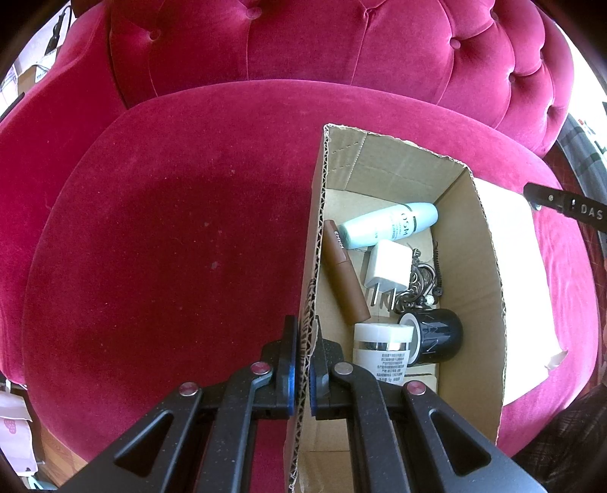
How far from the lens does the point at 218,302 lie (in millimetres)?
158

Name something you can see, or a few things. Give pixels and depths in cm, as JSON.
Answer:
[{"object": "brown cardboard box", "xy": [474, 265], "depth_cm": 12.9}]

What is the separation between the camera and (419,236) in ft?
0.590

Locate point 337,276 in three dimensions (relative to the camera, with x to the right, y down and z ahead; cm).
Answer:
(2.3, 1.0, 15.3)

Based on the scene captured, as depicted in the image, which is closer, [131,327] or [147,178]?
[131,327]

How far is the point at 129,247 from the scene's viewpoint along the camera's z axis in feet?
0.556

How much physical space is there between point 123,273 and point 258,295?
12.4 centimetres

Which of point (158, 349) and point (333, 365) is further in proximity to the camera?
point (158, 349)

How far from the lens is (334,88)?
0.930 ft

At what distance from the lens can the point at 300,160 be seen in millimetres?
213

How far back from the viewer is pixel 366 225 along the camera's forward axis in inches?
6.08

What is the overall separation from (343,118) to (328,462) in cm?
33.9

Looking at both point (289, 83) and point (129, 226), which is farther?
point (289, 83)

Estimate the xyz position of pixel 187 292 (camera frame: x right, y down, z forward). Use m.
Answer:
(-0.085, 0.023, 0.159)

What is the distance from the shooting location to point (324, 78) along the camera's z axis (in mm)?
312

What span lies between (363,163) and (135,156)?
0.870 feet

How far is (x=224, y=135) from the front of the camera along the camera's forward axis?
0.227 metres

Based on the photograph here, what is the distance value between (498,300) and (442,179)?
4.08 inches
